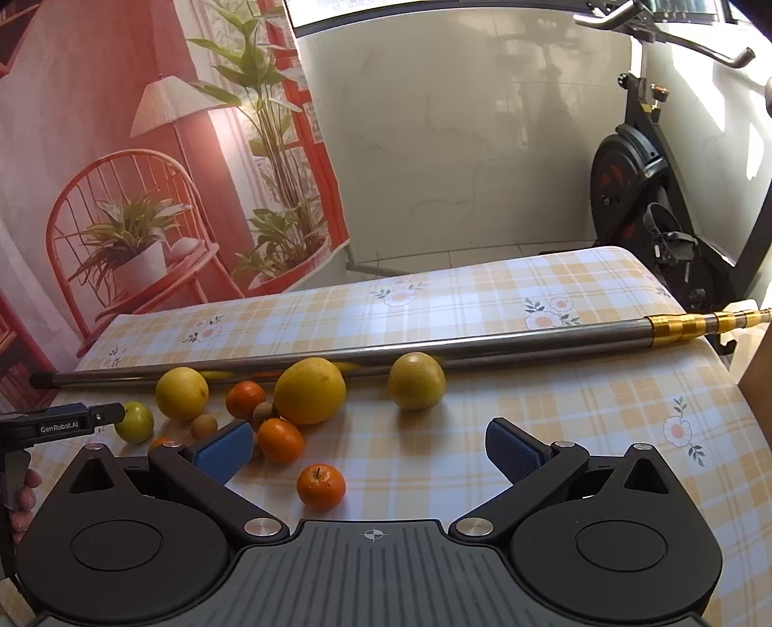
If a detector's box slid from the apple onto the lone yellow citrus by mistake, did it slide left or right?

right

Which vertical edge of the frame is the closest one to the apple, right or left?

left

